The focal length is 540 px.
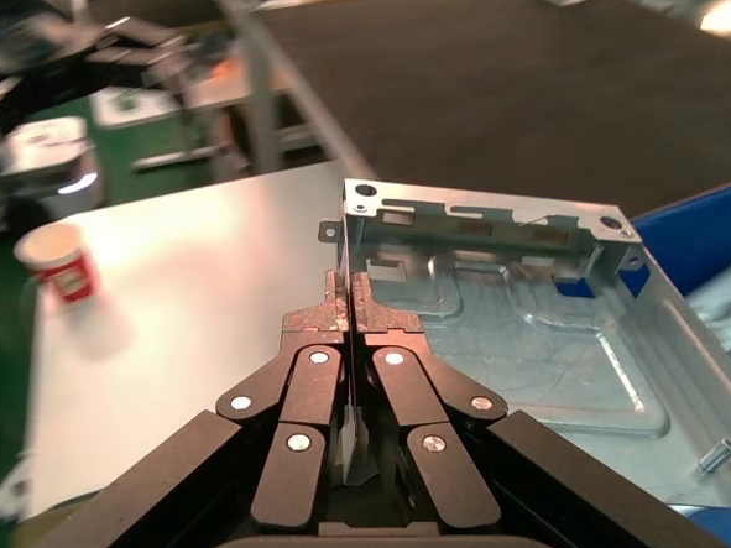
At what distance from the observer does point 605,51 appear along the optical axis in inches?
30.35

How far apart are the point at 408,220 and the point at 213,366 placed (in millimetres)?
534

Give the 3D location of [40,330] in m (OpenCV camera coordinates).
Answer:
(-0.450, 0.079, 0.702)

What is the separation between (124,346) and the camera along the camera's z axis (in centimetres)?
68.8

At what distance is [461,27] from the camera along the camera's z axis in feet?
2.768

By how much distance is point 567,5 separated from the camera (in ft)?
2.918

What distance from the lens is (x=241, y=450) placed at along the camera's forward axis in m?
0.092

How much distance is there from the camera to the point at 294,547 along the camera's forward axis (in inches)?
2.53

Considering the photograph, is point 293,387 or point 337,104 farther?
point 337,104

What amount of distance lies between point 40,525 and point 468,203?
54.3cm

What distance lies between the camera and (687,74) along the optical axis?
719 mm

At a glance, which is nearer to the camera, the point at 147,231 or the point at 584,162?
the point at 584,162

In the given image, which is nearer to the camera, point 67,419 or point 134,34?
point 134,34

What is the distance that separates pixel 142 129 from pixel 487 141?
2238 mm

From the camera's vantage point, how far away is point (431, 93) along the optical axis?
2.288 feet

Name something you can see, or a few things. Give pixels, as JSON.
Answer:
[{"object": "plate", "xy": [539, 338]}]

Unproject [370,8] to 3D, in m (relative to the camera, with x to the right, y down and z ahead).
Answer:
(0.006, -0.448, 0.917)

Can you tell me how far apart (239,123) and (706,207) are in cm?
120.6
